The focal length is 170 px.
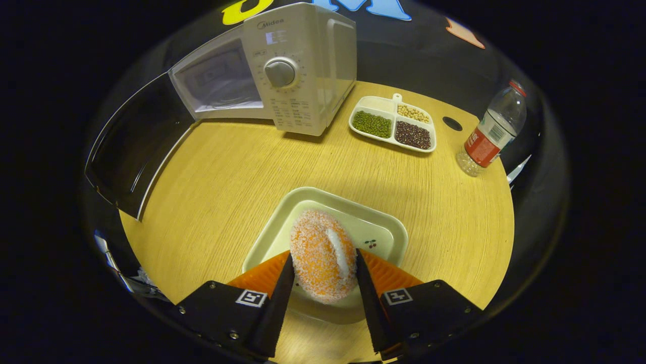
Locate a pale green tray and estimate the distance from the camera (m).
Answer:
[376, 225], 0.180 m

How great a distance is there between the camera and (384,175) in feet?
0.705

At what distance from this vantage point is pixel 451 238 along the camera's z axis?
157 millimetres

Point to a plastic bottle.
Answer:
(487,131)

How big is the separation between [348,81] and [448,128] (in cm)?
25.6

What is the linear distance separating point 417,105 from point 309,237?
0.414 meters

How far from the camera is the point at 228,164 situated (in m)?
0.244

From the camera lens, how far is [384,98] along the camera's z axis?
0.296 m

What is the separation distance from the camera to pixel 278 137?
26.6cm

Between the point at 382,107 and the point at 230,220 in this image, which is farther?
the point at 382,107

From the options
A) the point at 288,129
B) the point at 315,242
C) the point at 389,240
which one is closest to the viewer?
the point at 315,242

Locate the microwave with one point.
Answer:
(298, 65)

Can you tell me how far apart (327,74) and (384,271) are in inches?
10.18

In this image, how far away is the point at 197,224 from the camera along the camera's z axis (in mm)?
188

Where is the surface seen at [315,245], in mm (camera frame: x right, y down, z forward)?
(-7, 57, 125)

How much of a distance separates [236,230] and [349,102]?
35.0 cm

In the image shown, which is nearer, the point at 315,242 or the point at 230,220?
the point at 315,242

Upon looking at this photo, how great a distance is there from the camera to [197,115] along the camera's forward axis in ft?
0.975

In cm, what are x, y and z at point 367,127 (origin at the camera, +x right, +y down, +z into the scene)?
(7.5, -11.3, 25.6)

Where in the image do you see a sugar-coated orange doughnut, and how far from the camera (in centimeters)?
(320, 253), 12.1 centimeters

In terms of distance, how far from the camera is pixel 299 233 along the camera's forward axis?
13.8 centimetres
